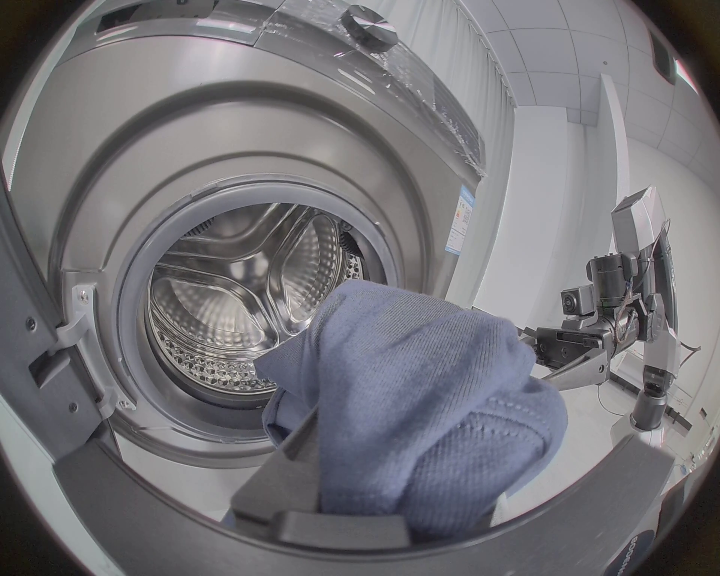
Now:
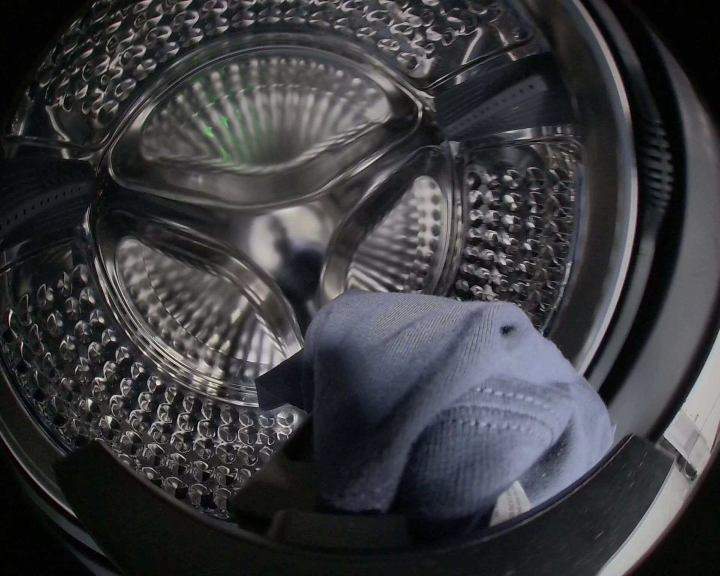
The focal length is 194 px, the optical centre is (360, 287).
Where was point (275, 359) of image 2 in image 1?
[252, 329]
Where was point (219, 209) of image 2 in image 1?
[216, 260]
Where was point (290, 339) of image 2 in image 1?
[258, 316]
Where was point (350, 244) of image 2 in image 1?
[279, 265]
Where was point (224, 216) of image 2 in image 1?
[219, 263]
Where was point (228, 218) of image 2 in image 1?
[221, 263]
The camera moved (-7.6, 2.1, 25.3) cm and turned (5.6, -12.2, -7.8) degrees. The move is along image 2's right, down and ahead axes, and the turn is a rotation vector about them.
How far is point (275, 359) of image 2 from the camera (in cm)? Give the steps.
In image 1: (252, 329)
Lens distortion: too large to triangulate
Estimated depth ~ 23.8 cm
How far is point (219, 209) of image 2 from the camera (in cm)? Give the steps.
In image 1: (216, 260)
Lens distortion: too large to triangulate
Estimated depth ~ 15.5 cm
